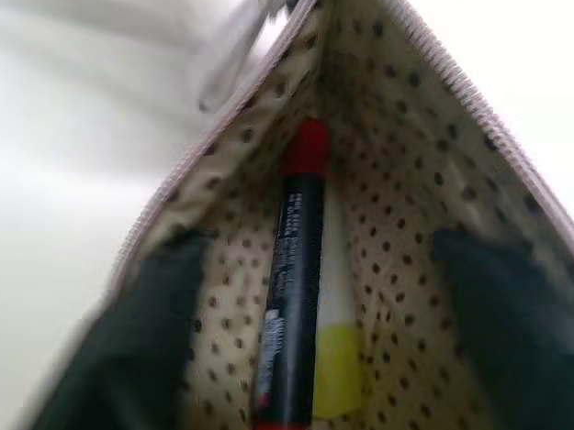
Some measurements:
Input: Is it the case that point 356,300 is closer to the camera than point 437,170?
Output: No
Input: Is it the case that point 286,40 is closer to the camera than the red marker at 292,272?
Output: Yes
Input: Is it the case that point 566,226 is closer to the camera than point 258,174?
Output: Yes
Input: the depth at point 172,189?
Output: 8.3 cm
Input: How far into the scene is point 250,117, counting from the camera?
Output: 9.3 cm
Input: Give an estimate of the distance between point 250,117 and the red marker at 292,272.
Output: 5.5 cm
